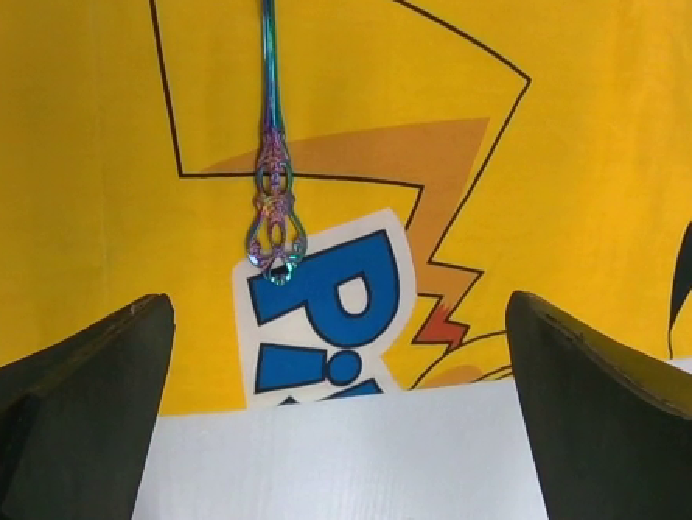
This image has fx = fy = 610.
**Question:** Tell me the distance from the viewpoint to point [678, 91]. [m]
**Answer:** About 0.292 m

**Question:** How far is the yellow placemat seen at [574, 13] from the fork seen at [271, 91] (m)?
**Answer:** About 0.140 m

**Question:** What's the camera's distance to the fork seen at [271, 91] (m)?
**Answer:** About 0.234 m

